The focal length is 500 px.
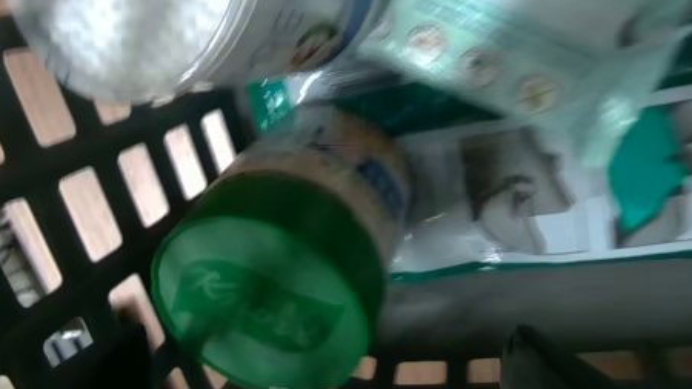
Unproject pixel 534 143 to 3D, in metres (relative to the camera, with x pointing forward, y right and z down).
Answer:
(0.177, 0.066, -0.018)

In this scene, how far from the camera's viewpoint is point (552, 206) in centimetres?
18.4

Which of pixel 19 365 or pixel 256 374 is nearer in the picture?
pixel 19 365

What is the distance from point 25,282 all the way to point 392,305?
15.2cm

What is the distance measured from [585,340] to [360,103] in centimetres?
13.2

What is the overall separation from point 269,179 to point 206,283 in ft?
0.113

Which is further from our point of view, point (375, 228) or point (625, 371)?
point (625, 371)

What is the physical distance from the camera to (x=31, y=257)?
12.1 centimetres

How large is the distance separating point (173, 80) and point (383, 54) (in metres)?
0.082

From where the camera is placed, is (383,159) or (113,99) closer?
(113,99)

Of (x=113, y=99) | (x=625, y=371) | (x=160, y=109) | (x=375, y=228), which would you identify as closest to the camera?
(x=113, y=99)

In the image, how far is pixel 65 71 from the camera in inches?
4.68

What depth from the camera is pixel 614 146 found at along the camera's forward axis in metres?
0.165

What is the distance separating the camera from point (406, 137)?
7.40 inches

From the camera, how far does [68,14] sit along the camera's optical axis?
11.8 cm

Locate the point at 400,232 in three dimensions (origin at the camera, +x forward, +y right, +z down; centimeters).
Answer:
(16.6, 1.8, 1.2)

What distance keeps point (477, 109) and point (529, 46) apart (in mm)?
30

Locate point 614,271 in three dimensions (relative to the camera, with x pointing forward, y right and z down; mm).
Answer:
(195, 101, 29)

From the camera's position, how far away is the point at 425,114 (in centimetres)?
18.3

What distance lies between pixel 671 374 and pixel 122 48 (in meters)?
0.209

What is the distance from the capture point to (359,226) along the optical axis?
0.456 ft

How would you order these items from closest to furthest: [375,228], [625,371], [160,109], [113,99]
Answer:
[113,99] → [375,228] → [160,109] → [625,371]

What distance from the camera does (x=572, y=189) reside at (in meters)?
0.180
